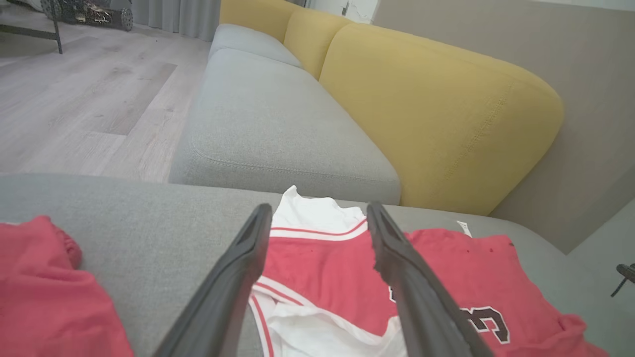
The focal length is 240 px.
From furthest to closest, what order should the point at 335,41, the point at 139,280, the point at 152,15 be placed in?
1. the point at 152,15
2. the point at 335,41
3. the point at 139,280

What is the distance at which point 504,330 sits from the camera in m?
0.274

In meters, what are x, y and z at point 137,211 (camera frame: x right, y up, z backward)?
(-0.205, -0.025, -0.271)

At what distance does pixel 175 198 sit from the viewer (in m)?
0.308

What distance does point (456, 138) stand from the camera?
0.582 metres

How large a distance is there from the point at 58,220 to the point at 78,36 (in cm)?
249.7

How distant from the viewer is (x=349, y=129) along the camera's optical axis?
753 millimetres

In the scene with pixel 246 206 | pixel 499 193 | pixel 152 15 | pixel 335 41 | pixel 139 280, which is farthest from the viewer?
pixel 152 15

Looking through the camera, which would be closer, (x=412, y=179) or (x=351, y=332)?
(x=351, y=332)

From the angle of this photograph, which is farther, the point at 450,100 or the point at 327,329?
the point at 450,100

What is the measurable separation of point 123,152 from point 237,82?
0.521 metres

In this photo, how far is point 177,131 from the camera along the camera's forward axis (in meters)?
1.111

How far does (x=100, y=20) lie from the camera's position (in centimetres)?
208.7

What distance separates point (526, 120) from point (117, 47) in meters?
2.540

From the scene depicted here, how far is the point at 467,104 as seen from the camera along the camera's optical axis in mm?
566

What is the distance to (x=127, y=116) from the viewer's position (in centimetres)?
108.2

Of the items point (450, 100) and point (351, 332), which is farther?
point (450, 100)

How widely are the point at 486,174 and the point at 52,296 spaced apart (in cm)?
77.2

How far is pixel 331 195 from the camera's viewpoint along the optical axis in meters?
0.560

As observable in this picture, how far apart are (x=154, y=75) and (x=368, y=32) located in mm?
1388

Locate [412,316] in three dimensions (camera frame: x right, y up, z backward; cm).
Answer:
(2.5, -3.4, -6.4)

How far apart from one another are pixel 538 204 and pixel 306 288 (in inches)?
30.17

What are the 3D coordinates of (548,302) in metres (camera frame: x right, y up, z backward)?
(0.338, -0.167, -0.338)
